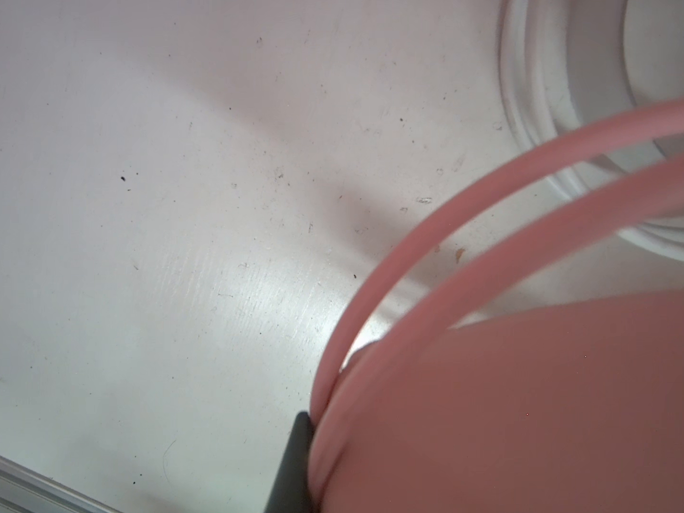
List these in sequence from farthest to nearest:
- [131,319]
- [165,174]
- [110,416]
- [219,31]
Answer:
[110,416] > [131,319] > [165,174] > [219,31]

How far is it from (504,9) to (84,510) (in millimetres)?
430

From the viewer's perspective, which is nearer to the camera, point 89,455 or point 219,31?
point 219,31

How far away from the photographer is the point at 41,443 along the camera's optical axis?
0.778ft

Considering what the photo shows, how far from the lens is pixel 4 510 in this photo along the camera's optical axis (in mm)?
258

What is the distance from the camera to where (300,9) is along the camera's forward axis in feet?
0.504

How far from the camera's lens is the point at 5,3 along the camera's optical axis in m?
0.155

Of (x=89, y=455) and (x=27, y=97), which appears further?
(x=89, y=455)

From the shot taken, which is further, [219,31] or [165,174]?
[165,174]

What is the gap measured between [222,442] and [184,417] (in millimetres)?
32

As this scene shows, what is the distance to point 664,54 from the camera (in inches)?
6.16

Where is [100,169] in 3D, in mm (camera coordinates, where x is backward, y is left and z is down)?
(-177, 143, -48)

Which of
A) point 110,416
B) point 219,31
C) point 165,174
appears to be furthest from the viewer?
point 110,416

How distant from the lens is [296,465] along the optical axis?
73 millimetres

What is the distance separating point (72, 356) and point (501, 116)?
30.4 cm

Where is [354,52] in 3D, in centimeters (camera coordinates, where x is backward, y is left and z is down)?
(-15.8, -0.5, -9.5)

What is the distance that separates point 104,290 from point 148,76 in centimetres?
12.8

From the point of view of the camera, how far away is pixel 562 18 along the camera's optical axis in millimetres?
153

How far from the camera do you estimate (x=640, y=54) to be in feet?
0.513

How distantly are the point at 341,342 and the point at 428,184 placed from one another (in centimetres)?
12.9

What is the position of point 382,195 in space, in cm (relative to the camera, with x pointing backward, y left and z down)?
(-17.7, -2.1, -3.1)

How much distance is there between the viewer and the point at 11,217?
187 mm

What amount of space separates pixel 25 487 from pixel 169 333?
0.670ft
